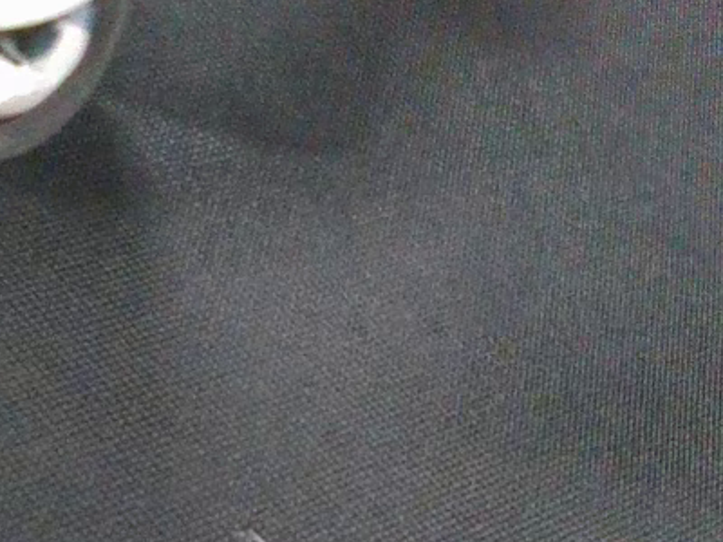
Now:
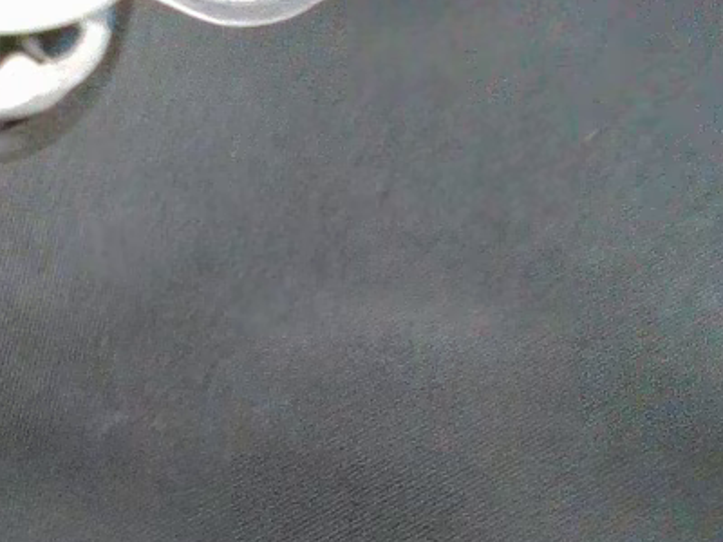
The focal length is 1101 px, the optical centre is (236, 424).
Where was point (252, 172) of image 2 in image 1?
out of view
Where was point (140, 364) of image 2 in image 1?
[306, 125]
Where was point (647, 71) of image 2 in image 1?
out of view
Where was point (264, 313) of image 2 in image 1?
[467, 89]
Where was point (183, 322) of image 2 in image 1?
[364, 81]
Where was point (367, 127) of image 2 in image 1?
out of view
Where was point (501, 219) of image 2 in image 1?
out of view
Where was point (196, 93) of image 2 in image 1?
out of view
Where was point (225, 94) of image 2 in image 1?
out of view
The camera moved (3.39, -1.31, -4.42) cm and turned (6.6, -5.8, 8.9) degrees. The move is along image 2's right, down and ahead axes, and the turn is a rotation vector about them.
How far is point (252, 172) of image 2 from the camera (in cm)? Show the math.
Same point in image 1: out of view, so can't triangulate
Depth: about 20.3 cm
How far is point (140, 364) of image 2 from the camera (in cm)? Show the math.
Same point in image 1: (306, 125)
Lens distortion: small
Corrected for the turn = (306, 125) rotated by (-6.6, 5.8, -8.9) degrees = (379, 239)
Parallax in x = 379 - 140 = 239 px
Pixels from centre = 379 - 236 = 143 px
Depth = (focal length * move right - pixels from centre * move ahead) / parallax = (1101 * 3.39 - 143 * (-4.42)) / 239 = (3732.39 - (-632.06)) / 239 = 4364.45 / 239 = 18.3 cm
